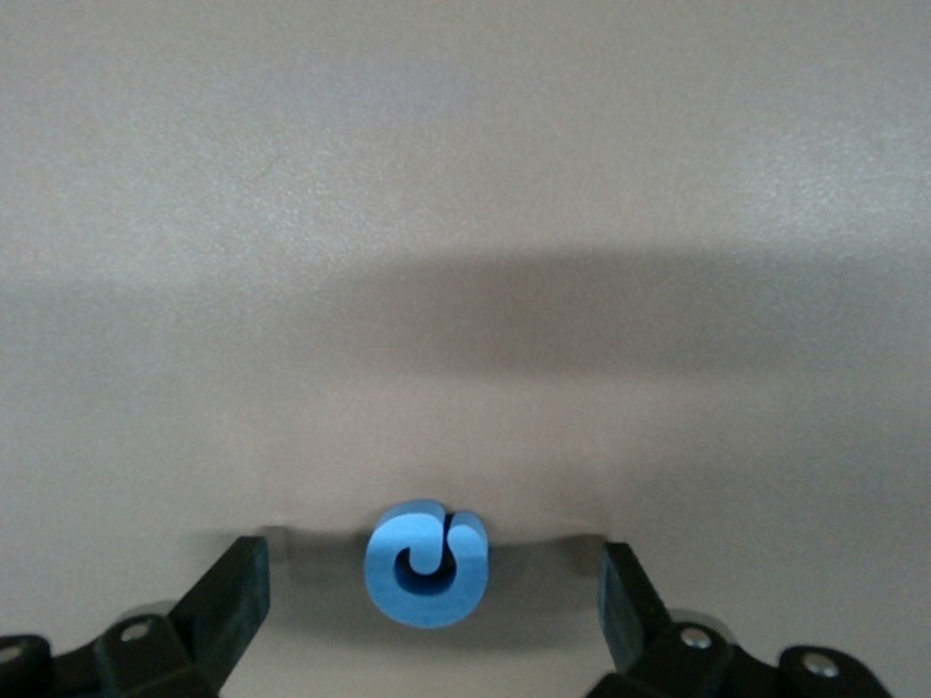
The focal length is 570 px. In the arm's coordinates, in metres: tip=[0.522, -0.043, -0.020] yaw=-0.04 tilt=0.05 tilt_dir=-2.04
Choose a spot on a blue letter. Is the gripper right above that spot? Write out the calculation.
Blue letter: pixel (425, 563)
Where the gripper would land: (434, 568)
Gap right in the image ~ -0.001 m
Gap up in the image ~ 0.013 m
Image right, in the arm's axes = (cos(yaw), sin(yaw)) = (cos(-0.04), sin(-0.04)) = (0.999, -0.040)
Image up, in the arm's axes = (-sin(yaw), cos(yaw)) = (0.040, 0.999)
Move = gap right * image right + gap up * image up = -0.001 * (0.999, -0.040) + 0.013 * (0.040, 0.999) = (0.000, 0.013) m
Goal = tip + move = (0.522, -0.043) + (0.000, 0.013) = (0.522, -0.030) m
Distance to move = sqrt(0.000**2 + 0.013**2) = 0.013 m
Lined up (within 0.02 m)? 0.013 < 0.02, so yes
